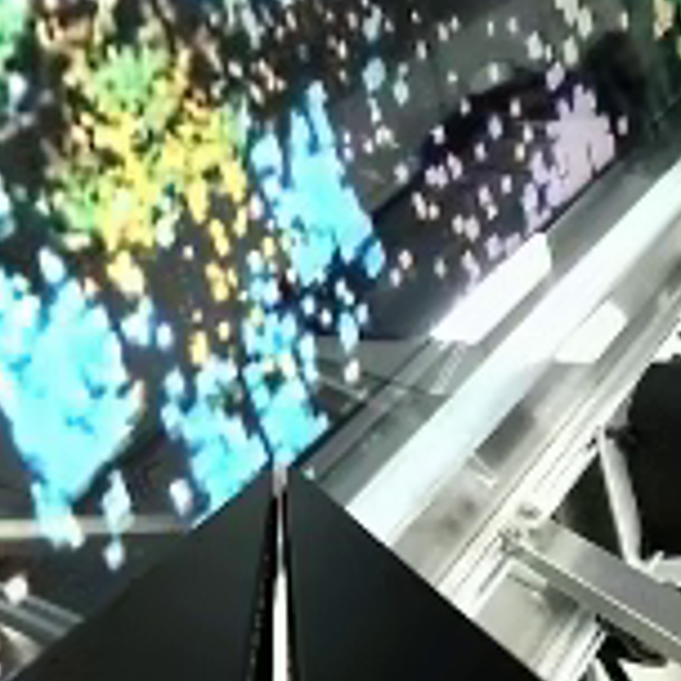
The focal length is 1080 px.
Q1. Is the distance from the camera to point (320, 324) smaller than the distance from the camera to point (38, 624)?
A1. No

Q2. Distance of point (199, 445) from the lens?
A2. Point (199, 445) sits about 47.0 cm away.

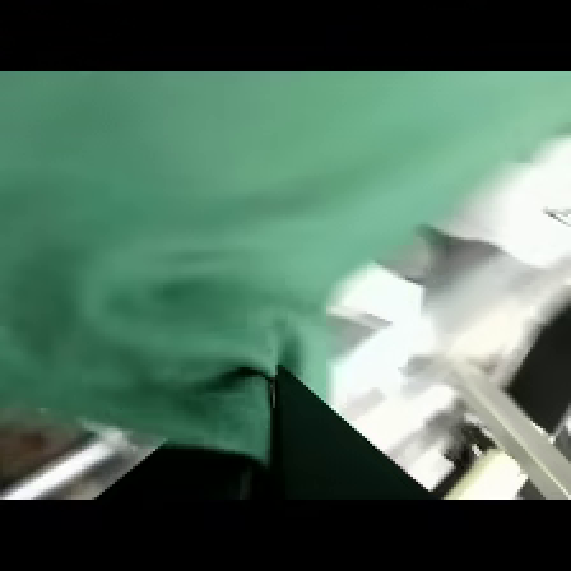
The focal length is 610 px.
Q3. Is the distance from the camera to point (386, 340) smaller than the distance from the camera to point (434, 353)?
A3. Yes

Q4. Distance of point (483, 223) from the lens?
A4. Point (483, 223) sits about 37.8 cm away.

